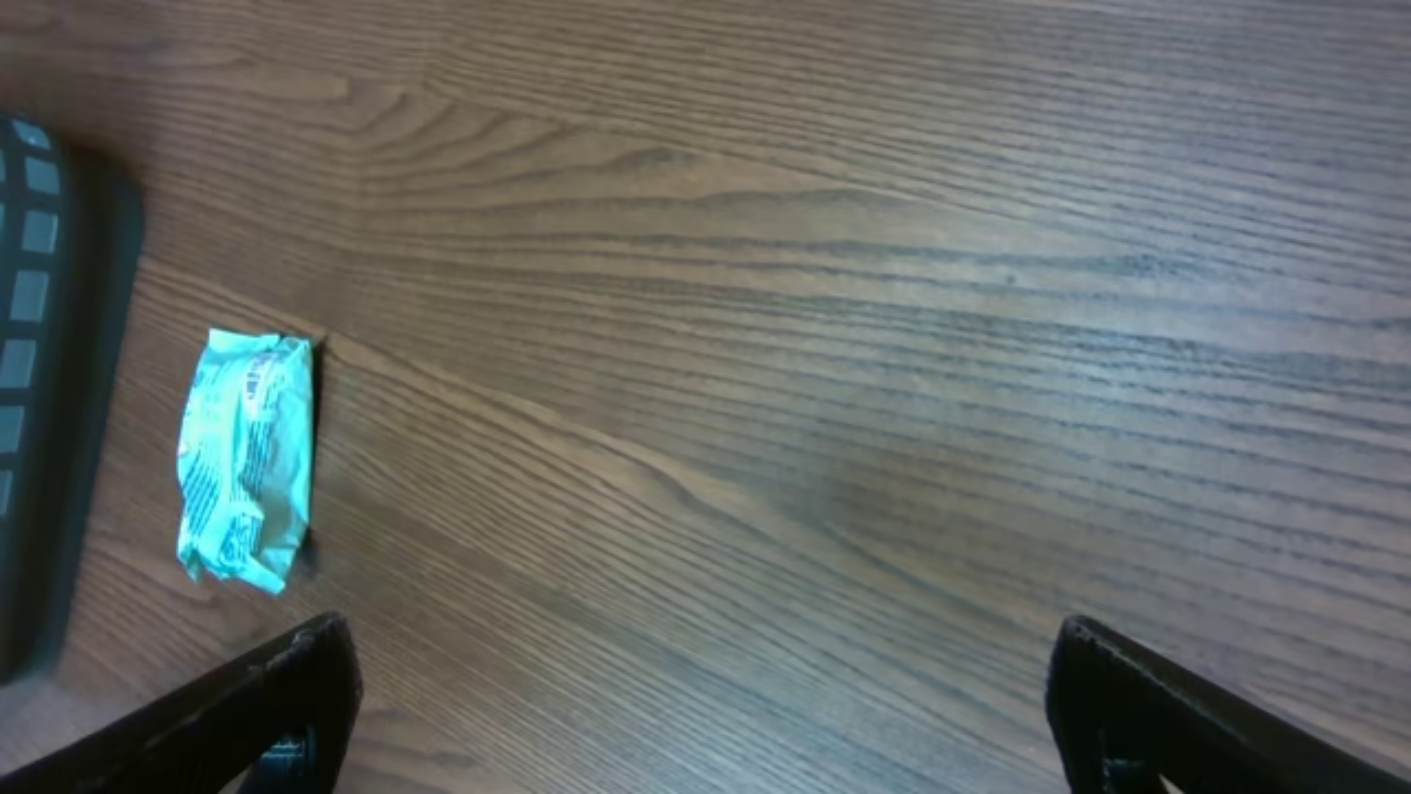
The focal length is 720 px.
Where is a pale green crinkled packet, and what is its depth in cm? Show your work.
Pixel: (248, 422)
Edge pixels: (236, 576), (252, 336)
Size in pixels = √((252 − 236)² + (576 − 336)²) = 241 px
True size ≈ 12.1 cm
Depth = focal length × true size / size in pixels = 720 × 12.1 / 241 = 36.1 cm
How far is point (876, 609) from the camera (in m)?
0.257
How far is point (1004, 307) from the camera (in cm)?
24.2
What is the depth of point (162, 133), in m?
0.408
